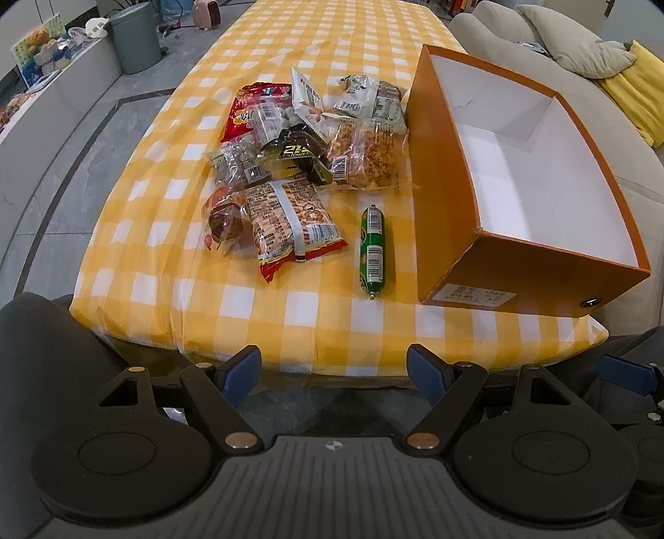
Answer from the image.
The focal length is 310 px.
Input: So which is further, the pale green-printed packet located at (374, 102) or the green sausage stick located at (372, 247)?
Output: the pale green-printed packet
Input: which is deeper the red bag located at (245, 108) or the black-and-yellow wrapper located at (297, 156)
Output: the red bag
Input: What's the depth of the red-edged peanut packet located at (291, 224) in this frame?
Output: approximately 25.6cm
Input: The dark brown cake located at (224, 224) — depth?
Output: approximately 24.7cm
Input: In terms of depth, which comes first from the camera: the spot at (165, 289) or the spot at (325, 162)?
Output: the spot at (165, 289)
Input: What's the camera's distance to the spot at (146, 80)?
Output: approximately 111.9cm
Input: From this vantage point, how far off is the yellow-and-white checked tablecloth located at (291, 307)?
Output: approximately 25.8cm
